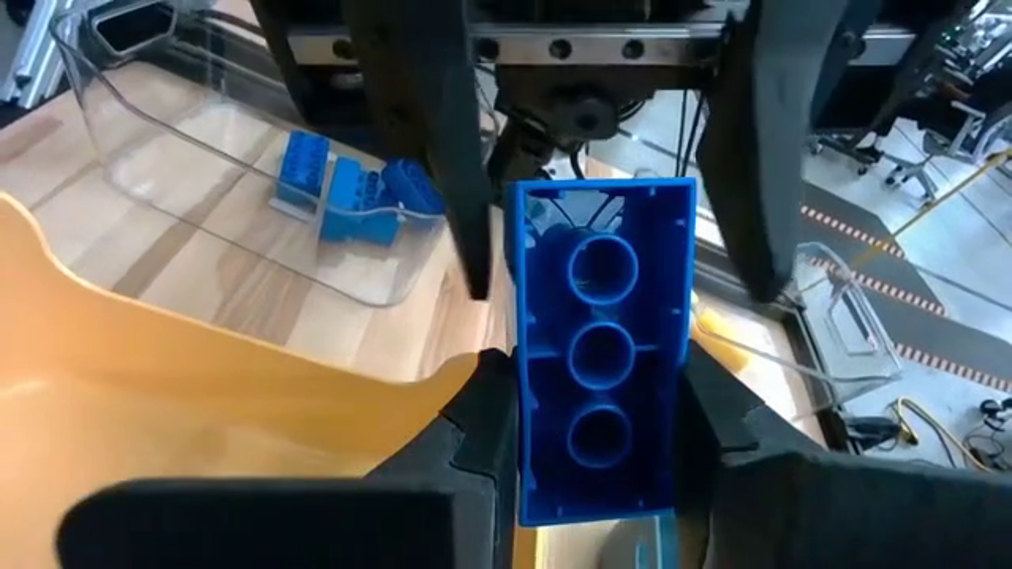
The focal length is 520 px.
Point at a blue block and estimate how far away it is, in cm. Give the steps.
Location: (603, 275)
Opposite edges: (601, 180), (601, 519)
Apparent size = 519 − 180 = 339 px
Actual size ≈ 6.2 cm
Depth = focal length × actual size / apparent size = 520 × 6.2 / 339 = 9.5 cm
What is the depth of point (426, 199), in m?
0.435
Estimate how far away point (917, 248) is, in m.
3.562
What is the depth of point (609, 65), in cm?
15.1
